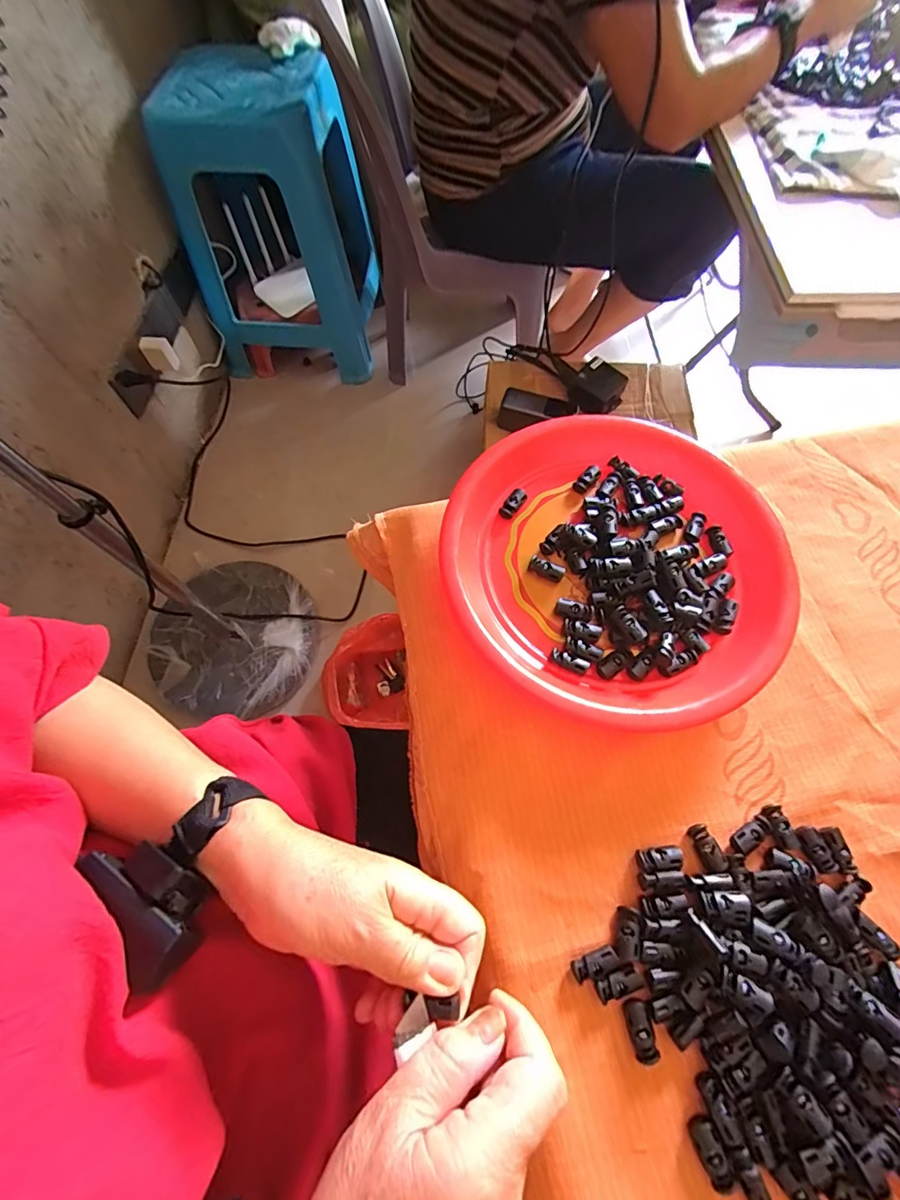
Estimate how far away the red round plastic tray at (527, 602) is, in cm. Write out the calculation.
Endpoints: (440, 572), (797, 572)
True size: about 27.7 cm
Size in pixels = 797 - 440 = 357 px
Focal length: about 480 px
Depth = focal length * true size / size in pixels = 480 * 27.7 / 357 = 37.2 cm
